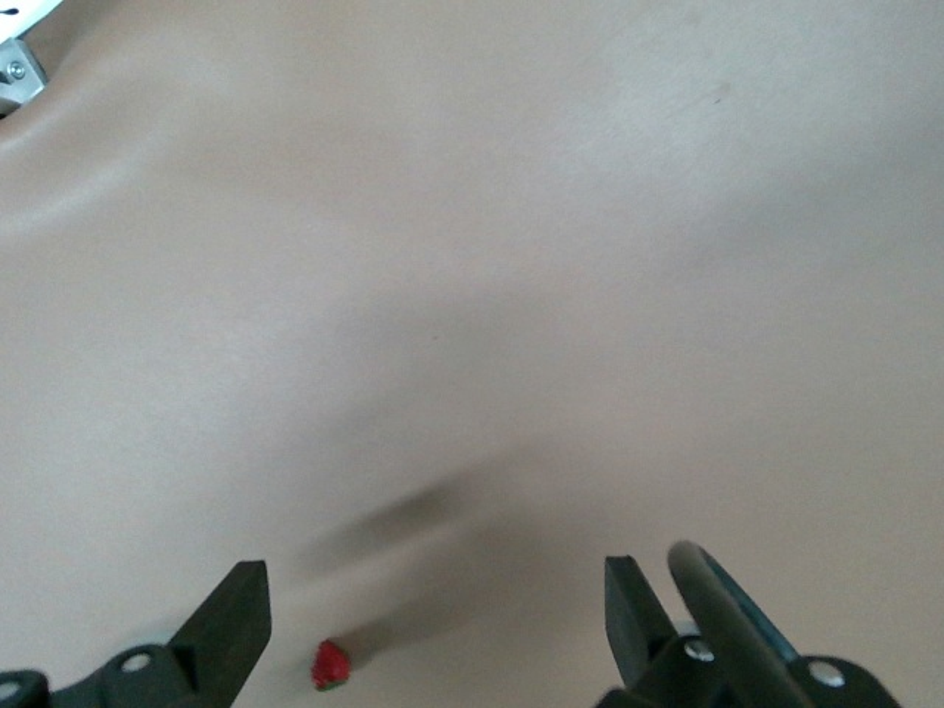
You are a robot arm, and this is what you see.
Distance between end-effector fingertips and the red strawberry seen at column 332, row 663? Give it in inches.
The gap between the jaw tips and the red strawberry seen at column 332, row 663 is about 15.6 in.
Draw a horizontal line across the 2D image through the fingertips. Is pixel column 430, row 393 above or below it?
Pixel column 430, row 393 appears above the fingertips in the 2D image.
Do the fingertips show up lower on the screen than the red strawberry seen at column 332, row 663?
No.
